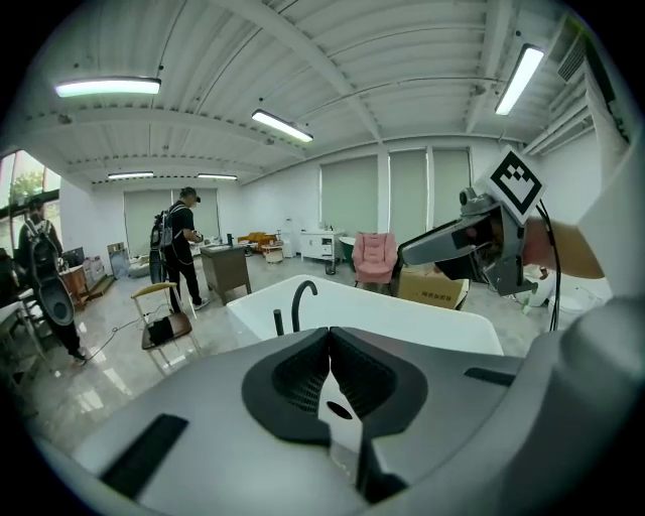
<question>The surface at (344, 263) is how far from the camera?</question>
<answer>11.9 feet</answer>
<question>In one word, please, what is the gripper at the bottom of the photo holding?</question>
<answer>Nothing</answer>
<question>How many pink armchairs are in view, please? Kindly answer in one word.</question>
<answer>One</answer>
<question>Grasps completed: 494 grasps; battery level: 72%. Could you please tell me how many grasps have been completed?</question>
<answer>So far, 494 grasps have been completed.</answer>
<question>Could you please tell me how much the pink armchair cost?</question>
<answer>I'm afraid the photo can't tell me the armchair's price.</answer>
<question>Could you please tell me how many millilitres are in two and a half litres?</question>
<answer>2,500 millilitres</answer>
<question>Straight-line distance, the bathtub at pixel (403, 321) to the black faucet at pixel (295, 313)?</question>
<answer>2.3 feet</answer>
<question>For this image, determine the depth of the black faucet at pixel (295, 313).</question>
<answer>1.6 feet</answer>
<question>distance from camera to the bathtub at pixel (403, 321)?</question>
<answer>2.7 feet</answer>
